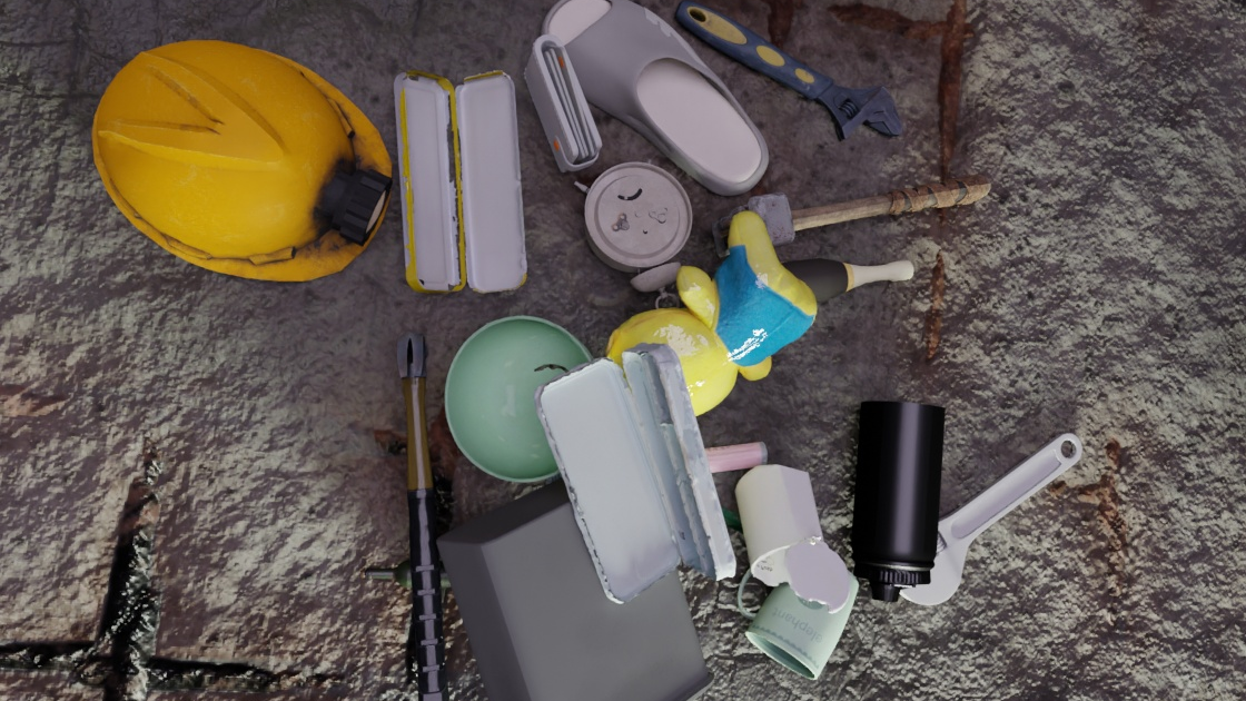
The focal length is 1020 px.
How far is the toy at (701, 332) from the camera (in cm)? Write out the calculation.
Opposite edges: (613, 362), (761, 218)
True size parallel to the image plane ≈ 19.1 cm
Size in the image = sqrt((761 - 613)^2 + (362 - 218)^2) = 206 px
Distance from the camera = focal length * true size / size in the image = 1020 * 19.1 / 206 = 94.6 cm
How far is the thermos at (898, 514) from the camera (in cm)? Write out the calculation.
Opposite edges: (901, 401), (891, 601)
True size parallel to the image plane ≈ 20.4 cm
Size in the image = sqrt((901 - 891)^2 + (601 - 401)^2) = 200 px
Distance from the camera = focal length * true size / size in the image = 1020 * 20.4 / 200 = 104.0 cm
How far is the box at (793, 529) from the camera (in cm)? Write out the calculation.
Opposite edges: (769, 464), (832, 612)
True size parallel to the image plane ≈ 15.3 cm
Size in the image = sqrt((832 - 769)^2 + (612 - 464)^2) = 161 px
Distance from the camera = focal length * true size / size in the image = 1020 * 15.3 / 161 = 96.9 cm
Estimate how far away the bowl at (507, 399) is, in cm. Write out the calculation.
Opposite edges: (535, 316), (487, 474)
True size parallel to the image plane ≈ 15.2 cm
Size in the image = sqrt((535 - 487)^2 + (474 - 316)^2) = 165 px
Distance from the camera = focal length * true size / size in the image = 1020 * 15.2 / 165 = 94.0 cm
